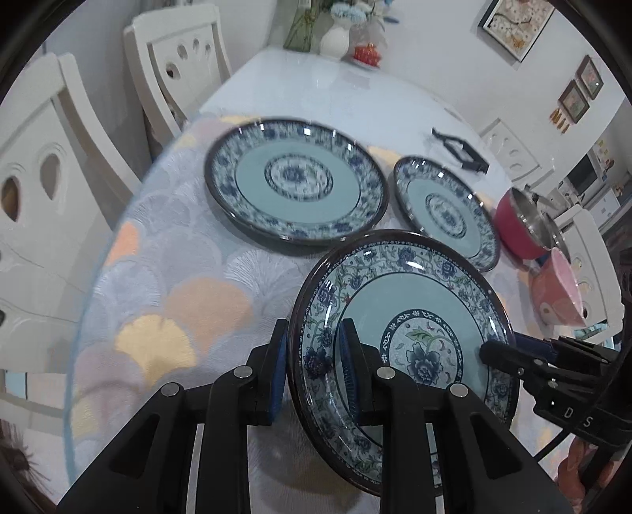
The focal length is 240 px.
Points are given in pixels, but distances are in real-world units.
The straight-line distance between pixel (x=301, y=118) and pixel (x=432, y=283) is 0.292m.
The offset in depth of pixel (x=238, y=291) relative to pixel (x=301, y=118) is -0.155m.
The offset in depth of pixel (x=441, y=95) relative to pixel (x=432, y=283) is 0.568m.
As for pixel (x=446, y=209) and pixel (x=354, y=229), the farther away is pixel (x=446, y=209).
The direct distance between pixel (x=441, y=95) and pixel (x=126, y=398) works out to 1.201m.
